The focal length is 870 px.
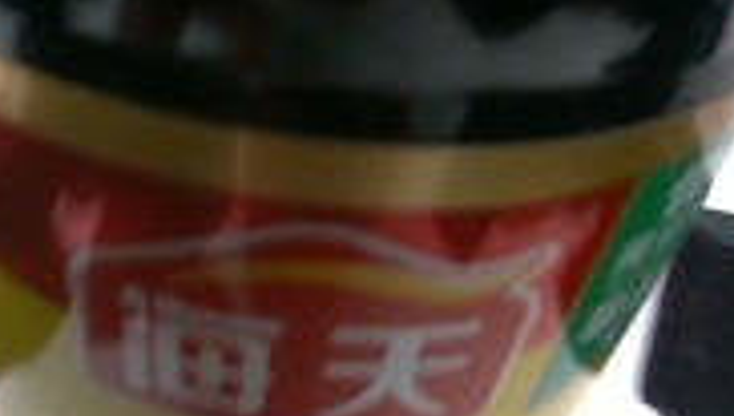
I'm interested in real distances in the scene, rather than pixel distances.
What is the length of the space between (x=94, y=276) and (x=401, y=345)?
0.017 m

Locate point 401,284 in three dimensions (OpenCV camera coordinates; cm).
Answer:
(0.2, 0.4, 4.5)

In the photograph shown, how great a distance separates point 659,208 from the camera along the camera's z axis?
50mm

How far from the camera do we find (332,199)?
0.118 ft

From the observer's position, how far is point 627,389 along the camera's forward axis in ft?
0.667

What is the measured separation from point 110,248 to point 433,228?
1.5cm

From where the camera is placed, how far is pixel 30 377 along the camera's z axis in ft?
0.161

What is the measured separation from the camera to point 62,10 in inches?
1.48

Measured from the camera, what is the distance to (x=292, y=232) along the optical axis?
37 mm

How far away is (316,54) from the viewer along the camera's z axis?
3.3cm

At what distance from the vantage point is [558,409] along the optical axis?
2.47 inches

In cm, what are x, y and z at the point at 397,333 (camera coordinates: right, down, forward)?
(0.2, 0.7, 4.7)

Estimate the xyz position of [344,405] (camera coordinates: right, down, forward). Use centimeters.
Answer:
(-0.1, 1.2, 5.1)

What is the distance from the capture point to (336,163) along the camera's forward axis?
35mm

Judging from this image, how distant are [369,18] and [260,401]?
0.076ft
